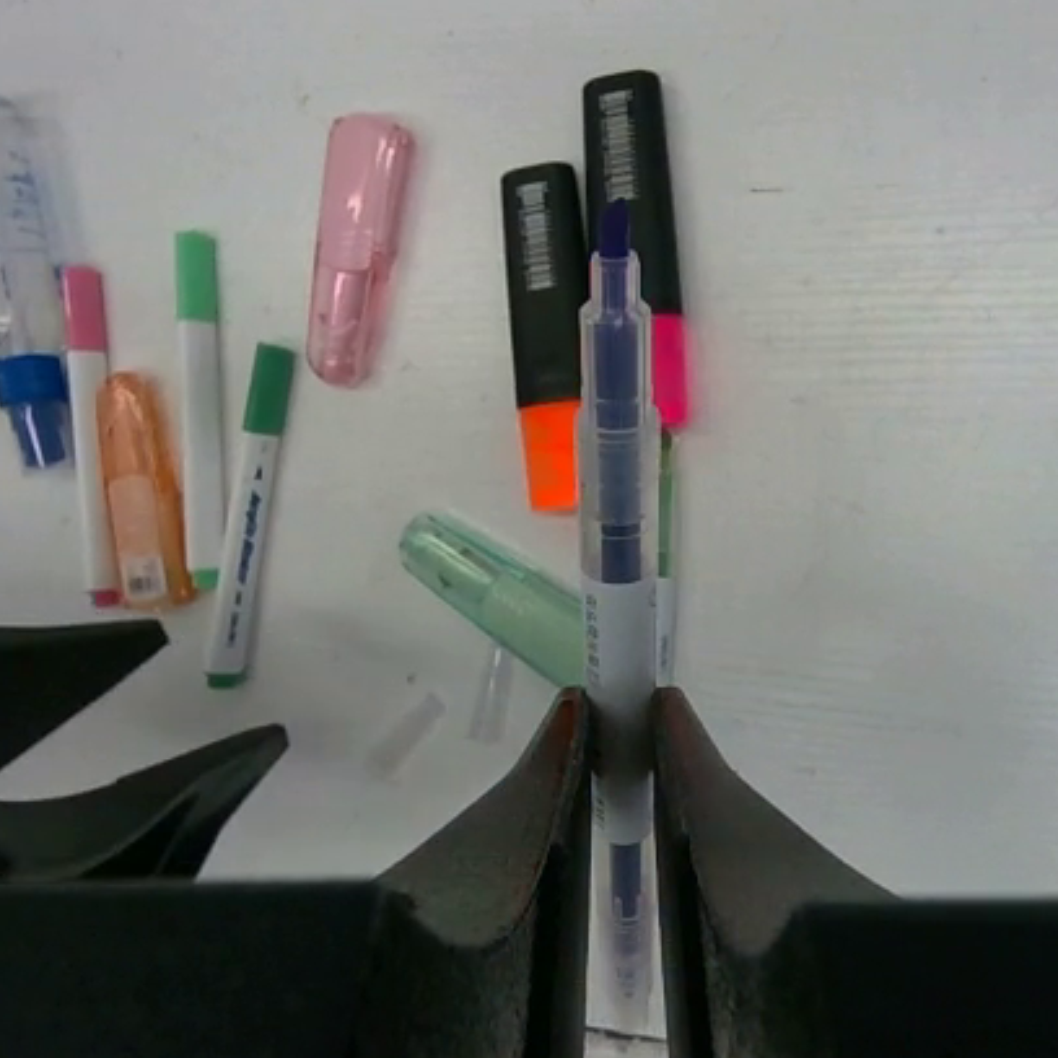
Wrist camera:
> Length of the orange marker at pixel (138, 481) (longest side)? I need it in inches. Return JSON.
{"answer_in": 3.3}
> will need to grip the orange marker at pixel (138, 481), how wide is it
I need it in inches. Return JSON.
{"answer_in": 0.9}
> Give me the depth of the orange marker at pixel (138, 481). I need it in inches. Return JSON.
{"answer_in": 13.9}
